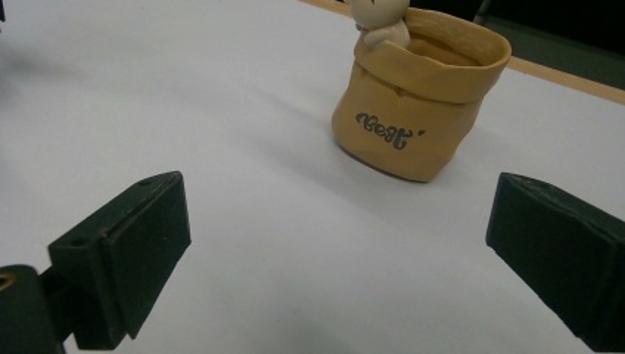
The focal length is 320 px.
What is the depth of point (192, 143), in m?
0.21
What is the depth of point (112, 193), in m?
0.17
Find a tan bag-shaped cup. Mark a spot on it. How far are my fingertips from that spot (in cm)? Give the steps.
Where the fingertips would meet: at (337, 194), depth: about 11.2 cm
Tan bag-shaped cup: at (407, 109), depth: about 16.3 cm
Ahead = object depth - fingertip depth = 16.3 - 11.2 = 5.1 cm
Right of the fingertips: about 4.0 cm
Down from the fingertips: about -4.0 cm
Total distance = sqrt(ahead^2 + right^2 + down^2) = sqrt(5.1^2 + 4.0^2 + (-4.0)^2) = 7.6 cm
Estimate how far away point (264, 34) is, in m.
0.33
